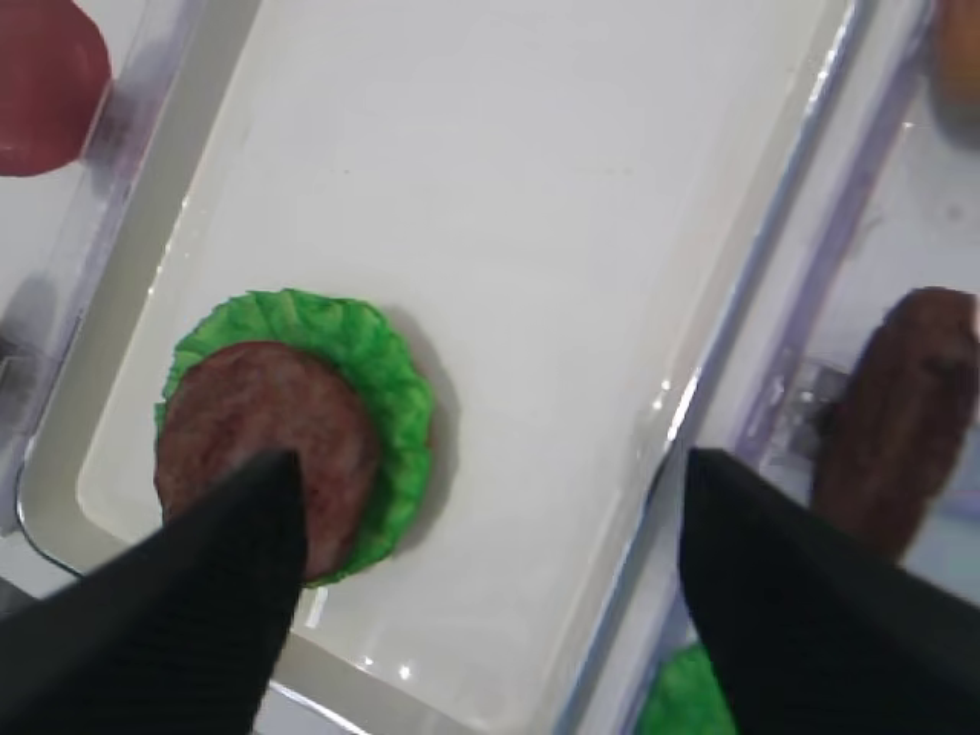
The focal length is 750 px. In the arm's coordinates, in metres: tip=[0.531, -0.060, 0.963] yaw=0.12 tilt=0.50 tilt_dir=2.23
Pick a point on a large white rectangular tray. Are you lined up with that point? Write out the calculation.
Large white rectangular tray: pixel (539, 176)
Where the gripper would land: (611, 426)
Offset right in the image ≈ -0.029 m
Offset up in the image ≈ 0.101 m
Image right, in the arm's axes = (cos(yaw), sin(yaw)) = (cos(0.12), sin(0.12)) = (0.993, 0.120)
Image up, in the arm's axes = (-sin(yaw), cos(yaw)) = (-0.120, 0.993)
Move = offset right * image right + offset up * image up = -0.029 * (0.993, 0.120) + 0.101 * (-0.120, 0.993) = (-0.041, 0.097) m
Target = tip + move = (0.531, -0.060) + (-0.041, 0.097) = (0.490, 0.037) m
Length of the move = sqrt((-0.041)^2 + 0.097^2) = 0.105 m
Lined up (within 0.02 m)? 0.105 >= 0.02, so no
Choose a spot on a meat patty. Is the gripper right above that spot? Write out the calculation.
Meat patty: pixel (256, 397)
Where the gripper would land: (611, 426)
Offset right in the image ≈ -0.124 m
Offset up in the image ≈ 0.012 m
Image right, in the arm's axes = (cos(yaw), sin(yaw)) = (cos(0.12), sin(0.12)) = (0.993, 0.120)
Image up, in the arm's axes = (-sin(yaw), cos(yaw)) = (-0.120, 0.993)
Move = offset right * image right + offset up * image up = -0.124 * (0.993, 0.120) + 0.012 * (-0.120, 0.993) = (-0.125, -0.003) m
Target = tip + move = (0.531, -0.060) + (-0.125, -0.003) = (0.406, -0.063) m
Length of the move = sqrt((-0.125)^2 + (-0.003)^2) = 0.125 m
Lined up (within 0.02 m)? 0.125 >= 0.02, so no
